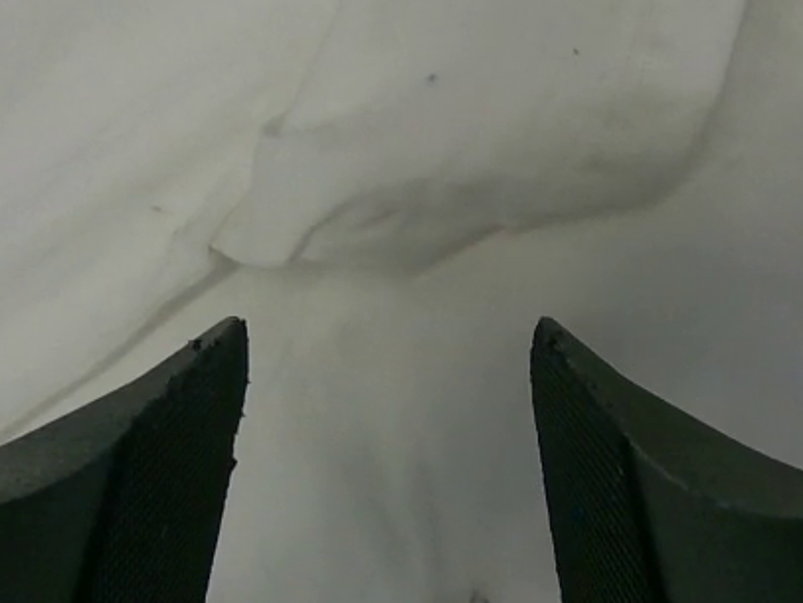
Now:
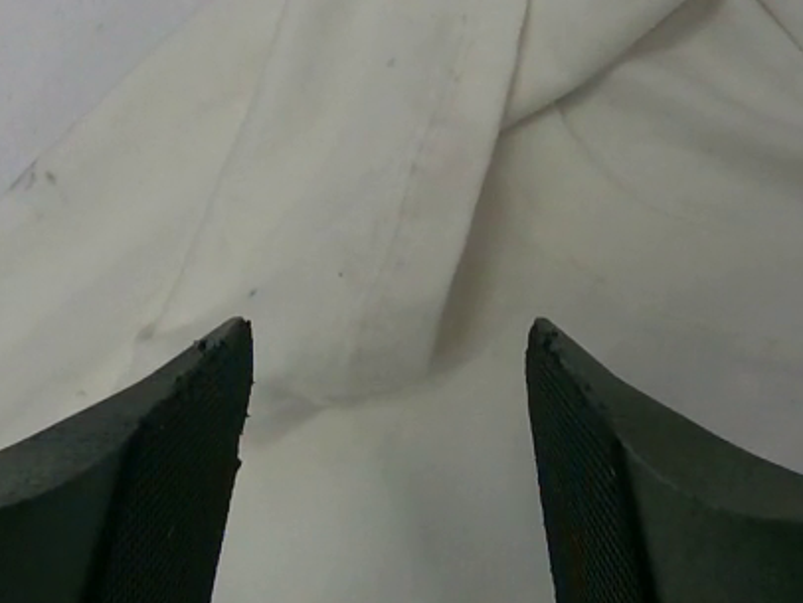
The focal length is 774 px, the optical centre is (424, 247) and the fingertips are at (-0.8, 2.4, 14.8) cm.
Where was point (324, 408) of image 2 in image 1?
[499, 231]
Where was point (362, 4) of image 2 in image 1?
out of view
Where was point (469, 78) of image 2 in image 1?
out of view
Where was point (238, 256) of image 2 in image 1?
[402, 30]
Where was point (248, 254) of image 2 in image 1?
[417, 27]
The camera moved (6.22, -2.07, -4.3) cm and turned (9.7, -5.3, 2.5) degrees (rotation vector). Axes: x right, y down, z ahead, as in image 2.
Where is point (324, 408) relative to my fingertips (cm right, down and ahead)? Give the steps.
Match in image 1: (499, 231)
Lens distortion: small
Corrected for the turn = (499, 231) rotated by (-9.7, 5.3, -2.5) degrees = (576, 359)
Parallax in x = 576 - 324 = 252 px
Pixels from centre = 576 - 424 = 152 px
Depth = (focal length * move right - pixels from centre * move ahead) / parallax = (774 * 6.22 - 152 * (-4.3)) / 252 = (4814.28 - (-653.6)) / 252 = 5467.88 / 252 = 21.7 cm
Right of the camera = (x - centre x) * depth / focal length = (324 - 424) * 21.7 / 774 = -2.8 cm
Down from the camera = (y - centre y) * depth / focal length = (408 - 247) * 21.7 / 774 = 4.5 cm
From the fingertips = (right, down, depth) - fingertips = (-2.8, 4.5, 21.7) - (-0.8, 2.4, 14.8) = (-2.0, 2.1, 6.9) cm
Between the fingers? no
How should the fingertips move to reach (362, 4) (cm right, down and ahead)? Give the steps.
Match in image 1: out of view, so can't triangulate
Depth: about 22.6 cm
Right of the camera = (x - centre x) * depth / focal length = (362 - 424) * 22.6 / 774 = -1.8 cm
Down from the camera = (y - centre y) * depth / focal length = (4 - 247) * 22.6 / 774 = -7.1 cm
From the fingertips = (right, down, depth) - fingertips = (-1.8, -7.1, 22.6) - (-0.8, 2.4, 14.8) = (-1.0, -9.5, 7.8) cm
Between the fingers? no
